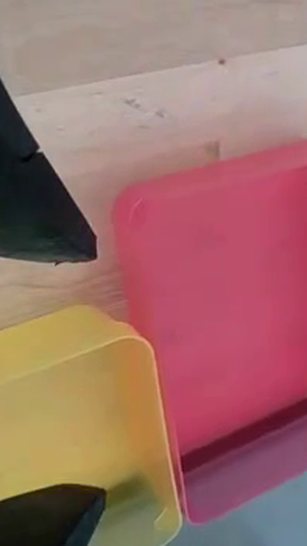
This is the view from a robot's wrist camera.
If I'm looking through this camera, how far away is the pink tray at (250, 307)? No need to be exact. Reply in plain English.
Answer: It's about 398mm away.
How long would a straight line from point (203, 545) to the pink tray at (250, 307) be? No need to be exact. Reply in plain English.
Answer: roughly 1785mm
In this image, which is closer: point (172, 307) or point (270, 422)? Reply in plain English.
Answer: Point (172, 307) is in front.
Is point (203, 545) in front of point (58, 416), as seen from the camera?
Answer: No
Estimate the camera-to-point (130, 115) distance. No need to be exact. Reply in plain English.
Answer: It's about 306mm away.
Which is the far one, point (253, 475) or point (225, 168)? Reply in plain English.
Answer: Point (253, 475) sits farther back.
